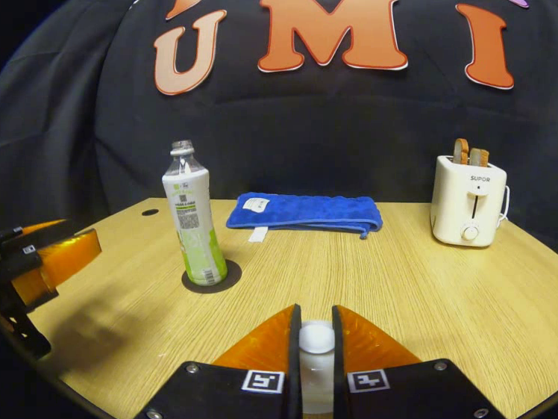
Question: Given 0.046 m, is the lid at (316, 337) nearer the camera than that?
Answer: no

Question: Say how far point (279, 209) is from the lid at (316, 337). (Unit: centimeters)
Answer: The distance is about 41.9 cm.

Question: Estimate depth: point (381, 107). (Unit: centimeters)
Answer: The camera is 47.9 cm from point (381, 107).

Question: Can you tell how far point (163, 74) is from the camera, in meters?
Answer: Roughly 0.558 m from the viewpoint.

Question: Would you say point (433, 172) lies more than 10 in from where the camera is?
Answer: yes

